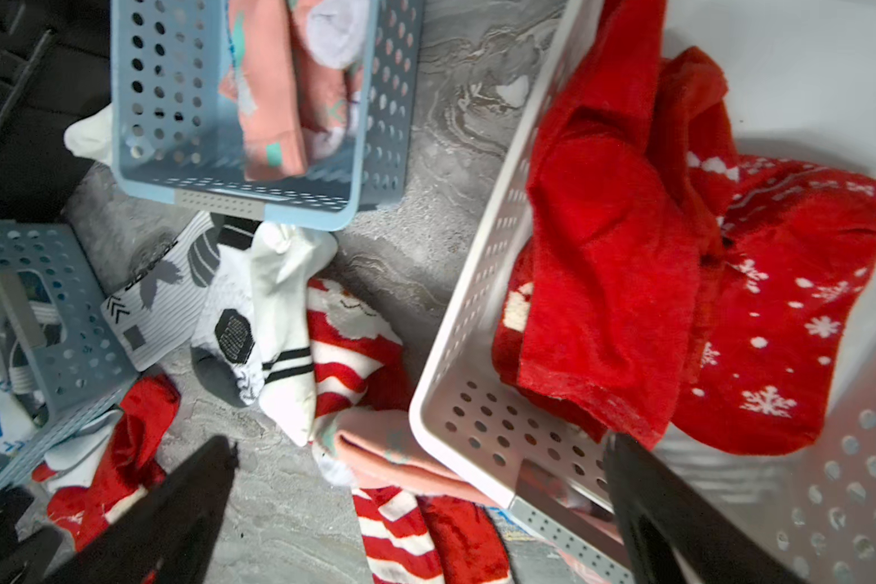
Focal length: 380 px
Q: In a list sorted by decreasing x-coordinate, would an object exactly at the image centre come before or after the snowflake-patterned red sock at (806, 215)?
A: after
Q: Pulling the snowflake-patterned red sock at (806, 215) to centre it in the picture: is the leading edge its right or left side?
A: left
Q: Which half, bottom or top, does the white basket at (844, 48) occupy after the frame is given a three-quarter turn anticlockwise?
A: bottom
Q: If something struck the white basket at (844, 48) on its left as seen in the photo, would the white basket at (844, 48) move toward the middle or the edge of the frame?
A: the edge
